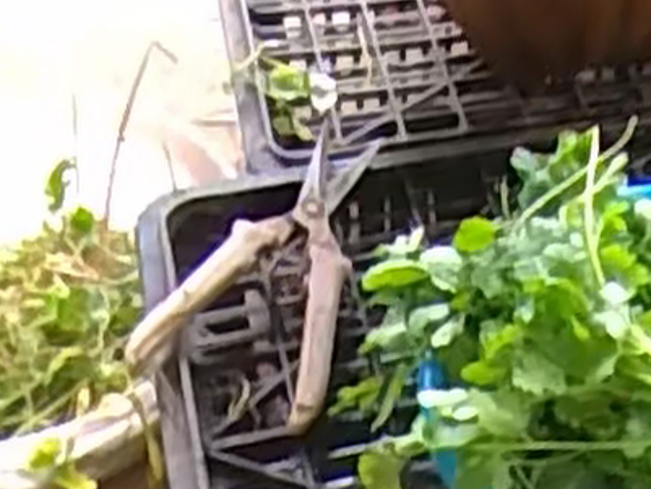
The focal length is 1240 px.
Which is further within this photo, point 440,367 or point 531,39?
point 531,39

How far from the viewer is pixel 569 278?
0.48 meters

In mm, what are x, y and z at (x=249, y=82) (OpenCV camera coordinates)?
(-46, -101, 802)

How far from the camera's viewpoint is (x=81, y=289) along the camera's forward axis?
2.917ft

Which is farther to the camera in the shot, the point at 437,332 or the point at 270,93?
the point at 270,93

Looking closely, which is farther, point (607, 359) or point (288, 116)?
point (288, 116)

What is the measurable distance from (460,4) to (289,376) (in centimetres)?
30.0

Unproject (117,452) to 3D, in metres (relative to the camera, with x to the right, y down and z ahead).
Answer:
(-0.137, 0.139, 0.848)

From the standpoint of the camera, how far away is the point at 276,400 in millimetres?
632

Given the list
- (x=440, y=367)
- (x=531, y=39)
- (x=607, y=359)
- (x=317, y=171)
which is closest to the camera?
(x=607, y=359)

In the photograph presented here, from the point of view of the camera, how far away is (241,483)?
1.945 feet

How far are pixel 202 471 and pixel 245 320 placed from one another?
0.10 m

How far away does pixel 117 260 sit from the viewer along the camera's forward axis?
2.997 ft

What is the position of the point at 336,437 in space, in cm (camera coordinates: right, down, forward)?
(0.5, 9.3, 59.9)

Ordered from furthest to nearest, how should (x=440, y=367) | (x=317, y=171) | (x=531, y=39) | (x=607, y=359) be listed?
(x=531, y=39) > (x=317, y=171) > (x=440, y=367) > (x=607, y=359)

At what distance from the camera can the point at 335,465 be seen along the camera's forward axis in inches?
23.54

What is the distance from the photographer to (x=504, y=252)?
1.707 ft

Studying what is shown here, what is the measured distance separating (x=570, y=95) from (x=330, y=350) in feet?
0.96

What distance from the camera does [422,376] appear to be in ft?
1.71

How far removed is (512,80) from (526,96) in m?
0.01

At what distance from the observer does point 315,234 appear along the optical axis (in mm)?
657

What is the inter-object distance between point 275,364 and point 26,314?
307 mm

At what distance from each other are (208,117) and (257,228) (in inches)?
19.56
